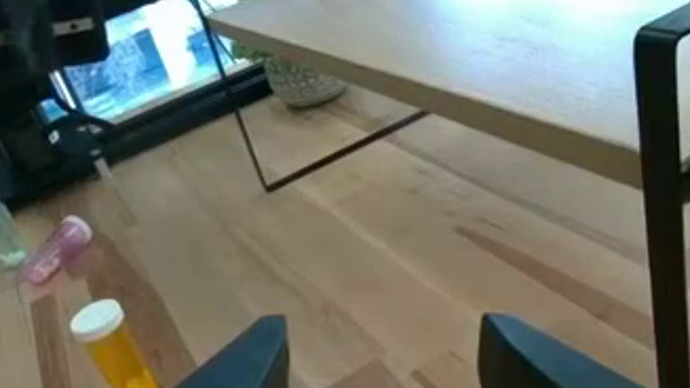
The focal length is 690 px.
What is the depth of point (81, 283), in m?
0.515
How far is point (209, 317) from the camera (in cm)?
42.7
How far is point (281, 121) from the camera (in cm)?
68.8
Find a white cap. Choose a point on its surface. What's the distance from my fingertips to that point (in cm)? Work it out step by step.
Where the fingertips would meet: at (396, 340), depth ≈ 10.9 cm
White cap: at (98, 319), depth ≈ 34.6 cm
Ahead = object depth - fingertip depth = 34.6 - 10.9 = 23.7 cm
Right of the fingertips ≈ -12.8 cm
Down from the fingertips ≈ 3.0 cm
Straight-line distance = √(ahead² + right² + down²) = √(23.7² + (-12.8)² + 3.0²) = 27.1 cm
